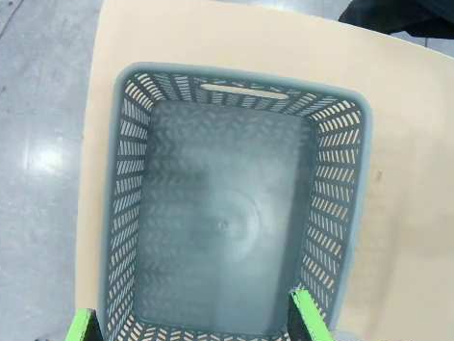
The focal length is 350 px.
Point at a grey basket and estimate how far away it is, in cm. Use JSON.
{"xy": [236, 181], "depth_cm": 40.4}
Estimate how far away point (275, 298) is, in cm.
42.5
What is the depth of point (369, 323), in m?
0.431
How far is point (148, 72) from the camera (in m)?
0.277
